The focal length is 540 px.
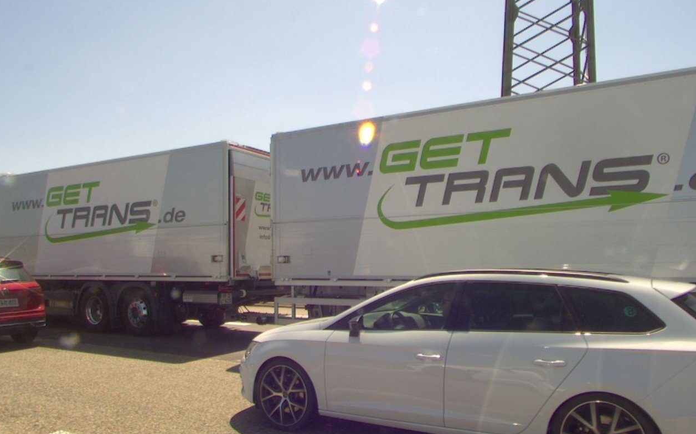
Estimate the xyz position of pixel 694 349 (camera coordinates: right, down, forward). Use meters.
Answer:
(2.18, 0.80, 3.40)

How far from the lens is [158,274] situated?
35.2 feet

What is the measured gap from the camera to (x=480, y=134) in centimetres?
763

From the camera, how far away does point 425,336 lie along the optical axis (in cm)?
422

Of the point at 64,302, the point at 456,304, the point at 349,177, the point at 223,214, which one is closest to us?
the point at 456,304

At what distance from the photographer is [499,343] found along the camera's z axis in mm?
3923

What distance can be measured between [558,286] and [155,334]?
944 centimetres

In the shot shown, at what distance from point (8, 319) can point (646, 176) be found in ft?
33.0

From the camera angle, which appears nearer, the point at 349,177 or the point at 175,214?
the point at 349,177

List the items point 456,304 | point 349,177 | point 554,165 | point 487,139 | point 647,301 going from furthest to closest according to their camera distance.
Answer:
point 349,177 > point 487,139 > point 554,165 > point 456,304 > point 647,301

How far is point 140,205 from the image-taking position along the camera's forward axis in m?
11.2

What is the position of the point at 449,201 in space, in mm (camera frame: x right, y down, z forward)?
(1435, -202, 7763)

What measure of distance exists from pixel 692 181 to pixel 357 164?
443 cm

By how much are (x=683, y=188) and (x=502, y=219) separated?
212 cm

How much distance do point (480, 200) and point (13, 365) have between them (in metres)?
7.22

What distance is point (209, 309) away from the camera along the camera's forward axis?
1159cm

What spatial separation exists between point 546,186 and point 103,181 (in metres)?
9.14

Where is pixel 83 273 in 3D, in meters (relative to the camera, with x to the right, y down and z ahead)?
(-5.84, 1.20, 11.92)

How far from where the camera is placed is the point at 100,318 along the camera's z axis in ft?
39.4

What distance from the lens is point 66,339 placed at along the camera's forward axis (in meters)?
10.6

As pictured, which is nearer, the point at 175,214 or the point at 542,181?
the point at 542,181

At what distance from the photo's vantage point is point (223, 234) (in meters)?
9.90

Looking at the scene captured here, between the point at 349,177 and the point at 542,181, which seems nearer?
the point at 542,181
